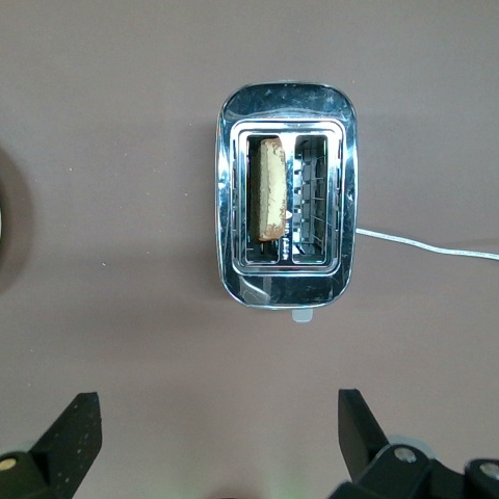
The approach-axis offset between the TCP and the silver toaster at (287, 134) is 0.29 m.
Measured against the claw, the silver toaster lies right.
In the wrist view, the vertical jog that puts the tool tip in line with the silver toaster is 0.15 m up.
